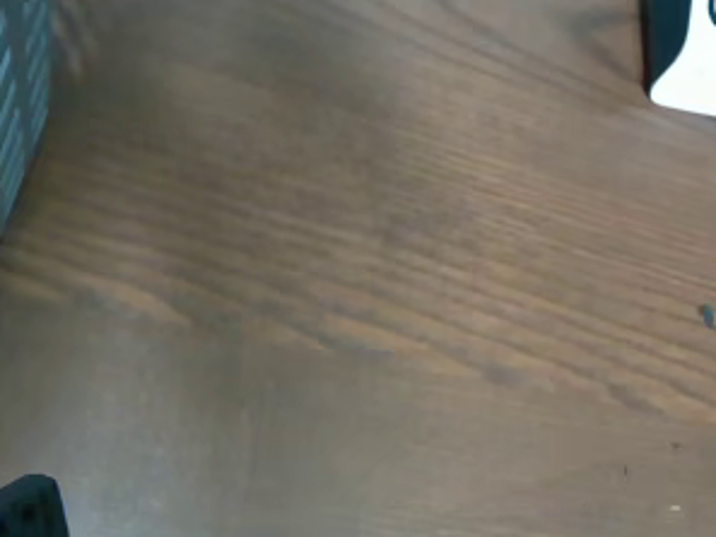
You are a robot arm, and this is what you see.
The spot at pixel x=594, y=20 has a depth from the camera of 52.1 cm.
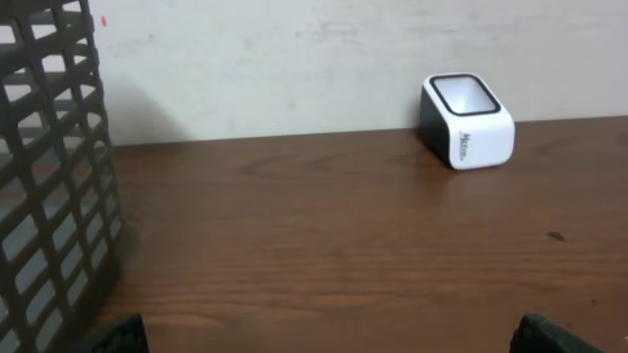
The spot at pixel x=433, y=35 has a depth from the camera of 57.5 cm.
